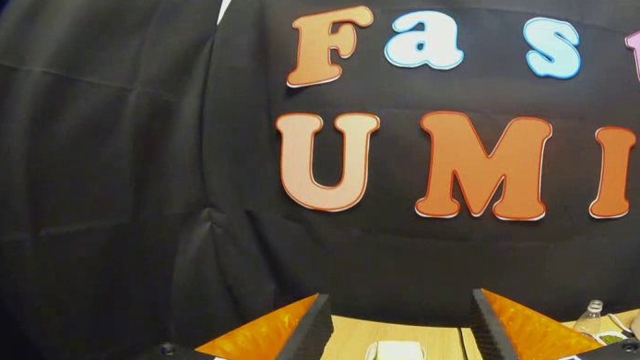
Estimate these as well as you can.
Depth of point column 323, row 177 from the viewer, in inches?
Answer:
32.6
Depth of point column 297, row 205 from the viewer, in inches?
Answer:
34.3
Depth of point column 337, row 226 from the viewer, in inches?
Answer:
32.4
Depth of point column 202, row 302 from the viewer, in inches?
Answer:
30.8
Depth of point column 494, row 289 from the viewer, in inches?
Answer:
26.2
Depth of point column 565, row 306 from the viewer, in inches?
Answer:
22.2
